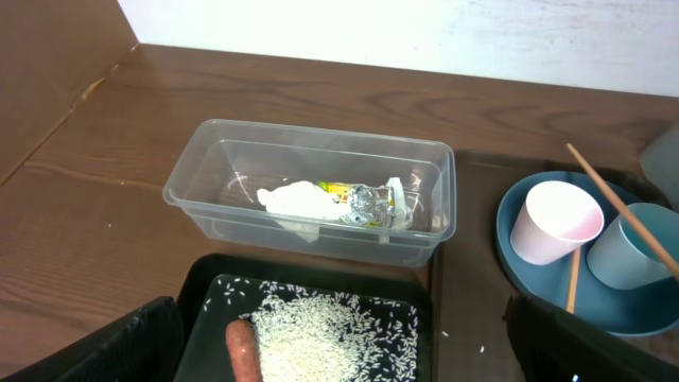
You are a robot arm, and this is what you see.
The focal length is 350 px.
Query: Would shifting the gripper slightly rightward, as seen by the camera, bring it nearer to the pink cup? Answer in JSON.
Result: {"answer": "yes"}
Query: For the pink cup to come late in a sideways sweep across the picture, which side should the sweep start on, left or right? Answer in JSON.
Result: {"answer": "left"}
